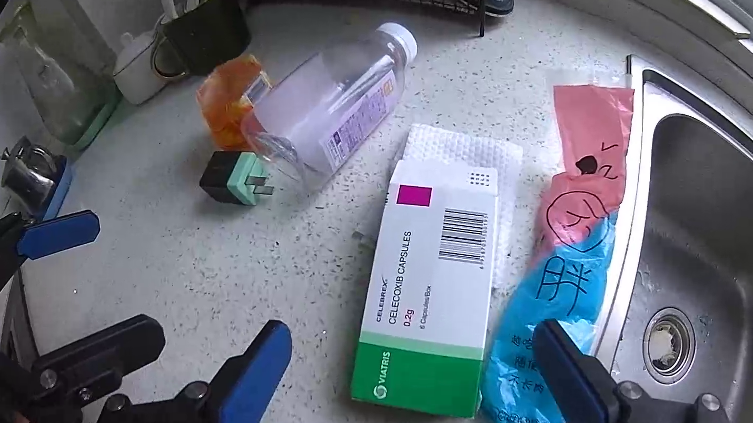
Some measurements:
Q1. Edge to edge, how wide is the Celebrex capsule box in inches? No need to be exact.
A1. 2 inches.

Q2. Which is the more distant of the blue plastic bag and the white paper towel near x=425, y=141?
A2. The white paper towel.

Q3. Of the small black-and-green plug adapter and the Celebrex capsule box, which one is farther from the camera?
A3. The small black-and-green plug adapter.

